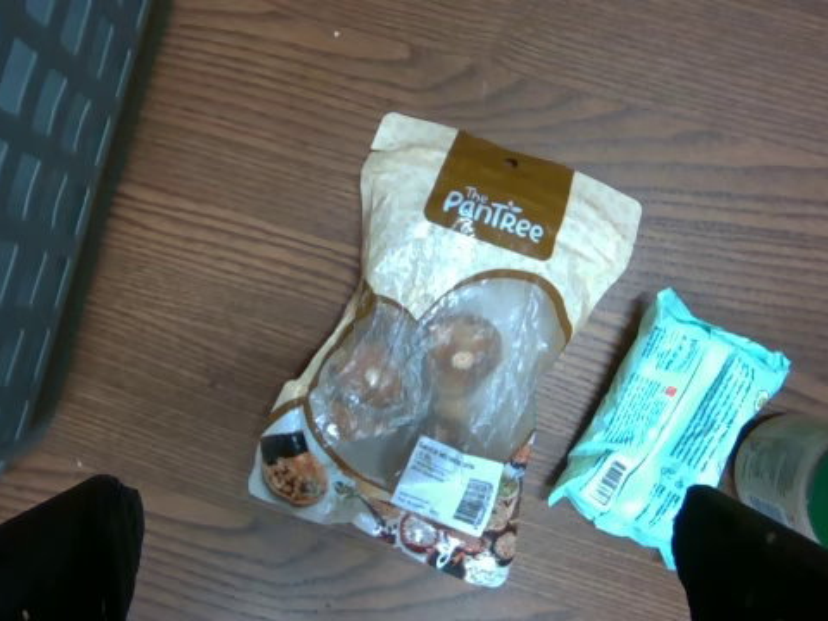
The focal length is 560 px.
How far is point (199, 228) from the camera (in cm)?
32.0
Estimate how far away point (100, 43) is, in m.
0.249
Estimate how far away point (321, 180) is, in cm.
32.1
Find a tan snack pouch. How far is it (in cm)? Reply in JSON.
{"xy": [394, 451], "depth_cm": 28.2}
